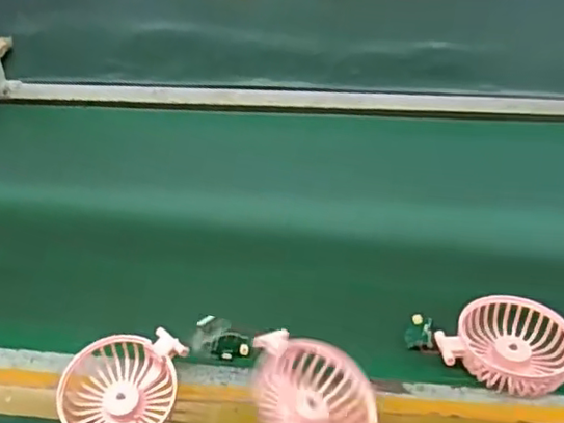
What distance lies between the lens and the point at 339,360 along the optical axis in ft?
1.66

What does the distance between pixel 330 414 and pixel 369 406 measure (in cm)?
3.0

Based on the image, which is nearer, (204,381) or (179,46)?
(204,381)

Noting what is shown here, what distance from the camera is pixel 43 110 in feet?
2.78

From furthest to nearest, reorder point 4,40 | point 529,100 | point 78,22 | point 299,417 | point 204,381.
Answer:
point 78,22 → point 4,40 → point 529,100 → point 204,381 → point 299,417

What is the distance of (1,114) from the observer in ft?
2.77

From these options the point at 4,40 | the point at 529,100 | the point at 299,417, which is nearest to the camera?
the point at 299,417

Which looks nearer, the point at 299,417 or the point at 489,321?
the point at 299,417

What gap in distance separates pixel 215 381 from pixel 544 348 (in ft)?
0.87

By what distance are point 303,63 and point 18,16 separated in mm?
492

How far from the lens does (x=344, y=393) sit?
487 millimetres

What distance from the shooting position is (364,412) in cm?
47.7

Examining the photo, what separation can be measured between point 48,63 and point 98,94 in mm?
159

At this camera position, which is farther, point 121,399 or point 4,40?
point 4,40

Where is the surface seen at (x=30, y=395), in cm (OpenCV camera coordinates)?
(-20.7, 15.1, 52.1)

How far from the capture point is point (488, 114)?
828mm

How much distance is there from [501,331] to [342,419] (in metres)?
0.17

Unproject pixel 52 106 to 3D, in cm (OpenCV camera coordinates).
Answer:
(-31.2, -14.2, 85.8)

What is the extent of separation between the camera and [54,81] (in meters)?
0.90

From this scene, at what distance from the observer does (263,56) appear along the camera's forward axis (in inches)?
38.33

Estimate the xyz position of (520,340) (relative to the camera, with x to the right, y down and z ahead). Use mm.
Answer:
(194, 105, 535)

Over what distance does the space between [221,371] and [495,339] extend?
8.98 inches

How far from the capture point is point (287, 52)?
0.97 m
